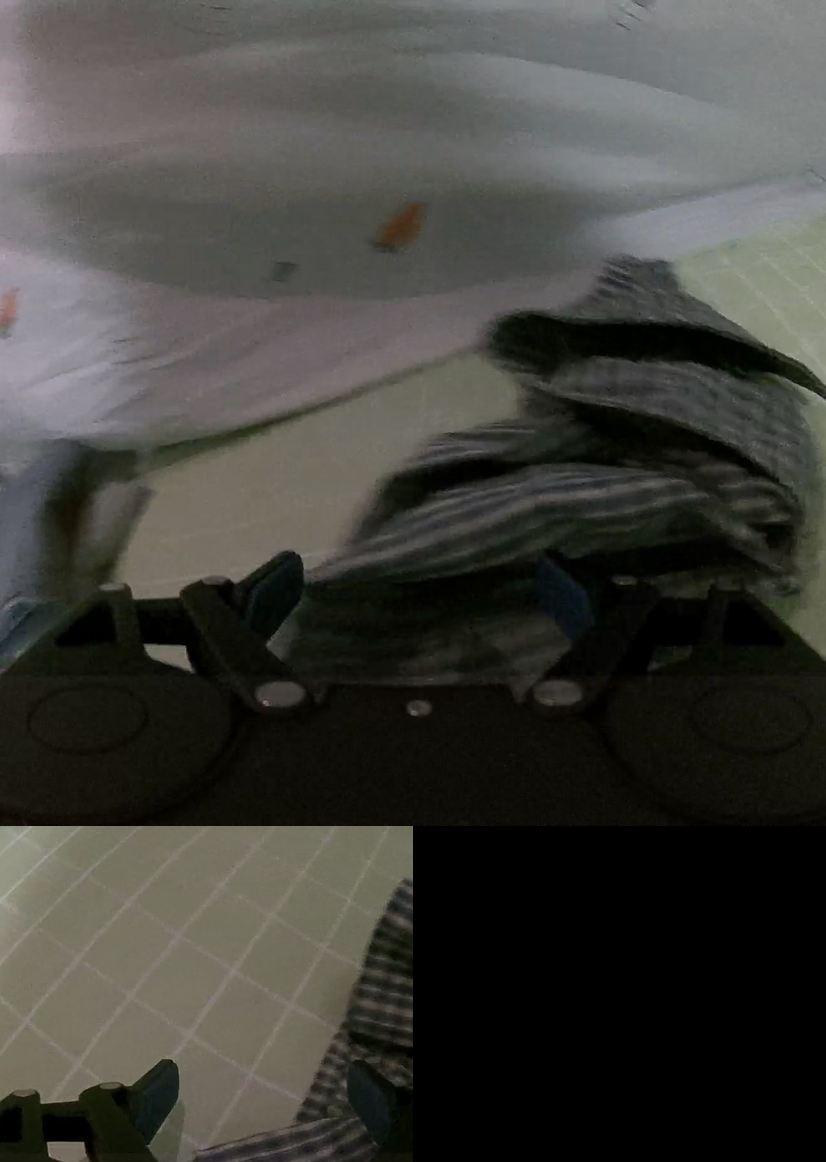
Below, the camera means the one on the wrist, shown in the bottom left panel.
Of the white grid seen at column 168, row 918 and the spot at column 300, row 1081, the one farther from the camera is the white grid seen at column 168, row 918.
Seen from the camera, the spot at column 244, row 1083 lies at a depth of 0.20 metres.
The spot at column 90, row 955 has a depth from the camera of 0.22 metres.
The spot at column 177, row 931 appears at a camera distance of 0.23 metres.
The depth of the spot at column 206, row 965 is 0.22 metres.
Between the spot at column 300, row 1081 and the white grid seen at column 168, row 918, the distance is 0.12 metres.
